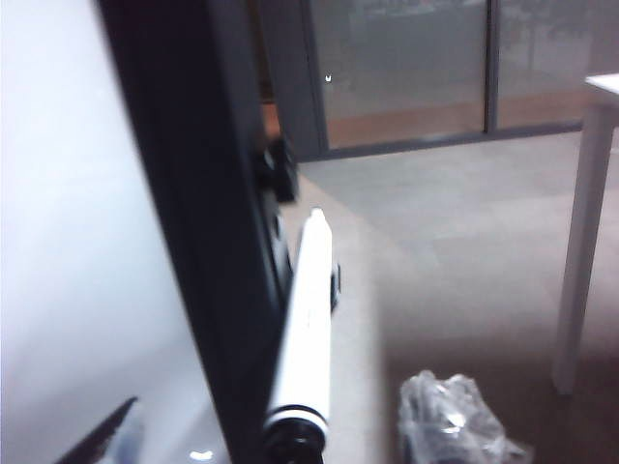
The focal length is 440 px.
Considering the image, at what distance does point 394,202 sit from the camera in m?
2.264

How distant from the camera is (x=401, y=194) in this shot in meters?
2.338

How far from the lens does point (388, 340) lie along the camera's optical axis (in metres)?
1.389

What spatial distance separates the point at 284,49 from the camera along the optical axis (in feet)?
8.512

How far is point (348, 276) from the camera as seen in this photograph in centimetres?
172.8

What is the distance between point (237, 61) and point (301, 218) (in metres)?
2.102

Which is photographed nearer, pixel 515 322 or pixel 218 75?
pixel 218 75

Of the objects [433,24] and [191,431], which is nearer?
[191,431]

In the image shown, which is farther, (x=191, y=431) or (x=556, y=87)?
(x=556, y=87)

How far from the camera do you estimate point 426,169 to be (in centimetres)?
261.5

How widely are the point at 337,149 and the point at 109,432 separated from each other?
2.866 m

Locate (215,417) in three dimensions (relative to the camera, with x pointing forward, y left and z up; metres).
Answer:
(0.193, 0.044, -0.082)

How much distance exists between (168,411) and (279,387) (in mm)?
102

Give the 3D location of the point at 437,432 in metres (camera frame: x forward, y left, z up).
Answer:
(0.083, -0.023, -0.038)

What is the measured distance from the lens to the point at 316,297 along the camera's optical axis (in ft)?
0.473

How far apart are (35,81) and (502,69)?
2914 millimetres

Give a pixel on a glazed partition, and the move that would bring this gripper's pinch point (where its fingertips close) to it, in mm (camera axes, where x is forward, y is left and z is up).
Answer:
(406, 68), offset (2543, -557, 1009)

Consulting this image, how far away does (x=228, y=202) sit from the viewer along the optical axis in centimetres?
12.3
